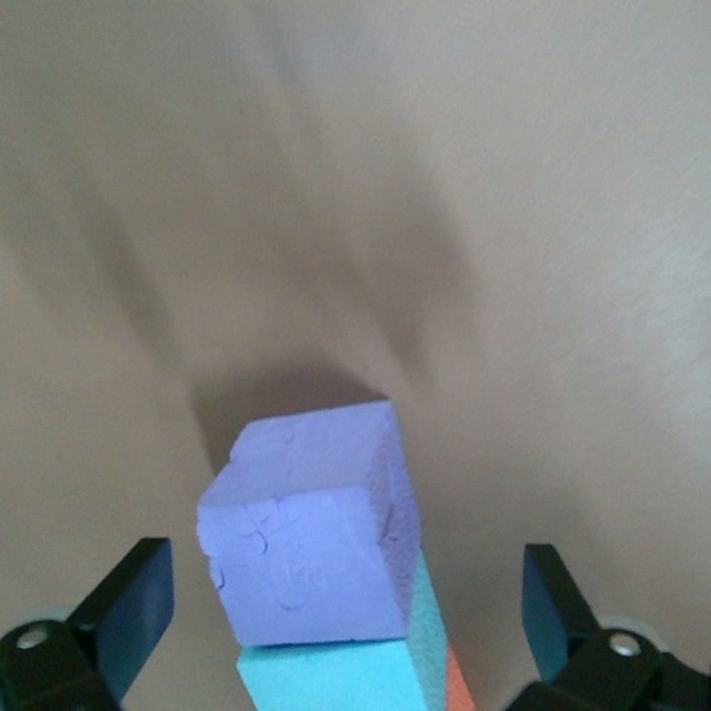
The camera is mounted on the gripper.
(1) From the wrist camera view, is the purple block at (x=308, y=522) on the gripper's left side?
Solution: Yes
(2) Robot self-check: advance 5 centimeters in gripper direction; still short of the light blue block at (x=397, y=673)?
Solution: No
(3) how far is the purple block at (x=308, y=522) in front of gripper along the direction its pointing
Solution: 1.9 centimeters
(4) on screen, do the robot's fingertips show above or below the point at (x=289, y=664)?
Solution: Above
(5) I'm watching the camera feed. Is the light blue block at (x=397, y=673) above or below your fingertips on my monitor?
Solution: Below
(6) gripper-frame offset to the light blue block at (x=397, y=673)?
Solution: 1.4 centimeters right, then 4.9 centimeters down, then 3.0 centimeters forward
